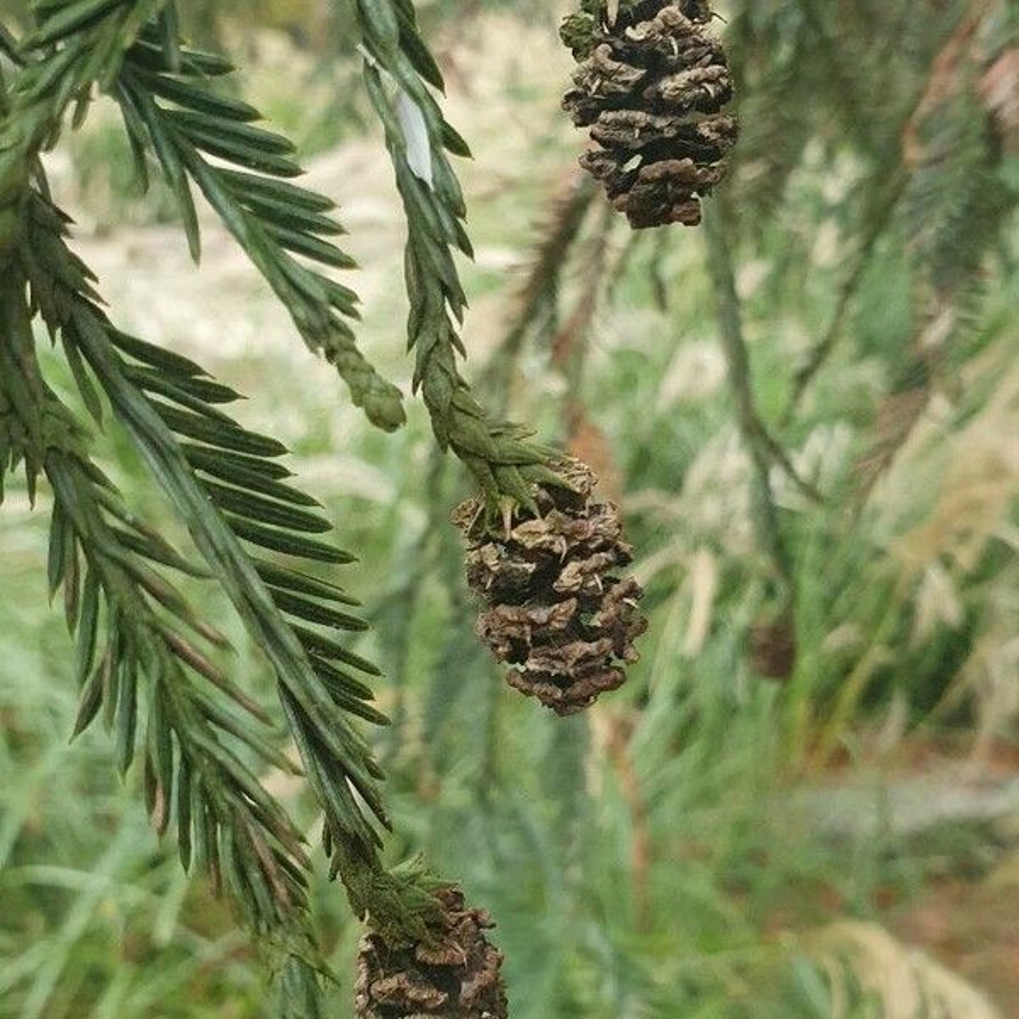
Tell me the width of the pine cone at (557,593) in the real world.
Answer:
~1.5 centimetres.
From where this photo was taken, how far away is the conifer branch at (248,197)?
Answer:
~26.0 centimetres.
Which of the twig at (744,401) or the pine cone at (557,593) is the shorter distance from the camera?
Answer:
The pine cone.
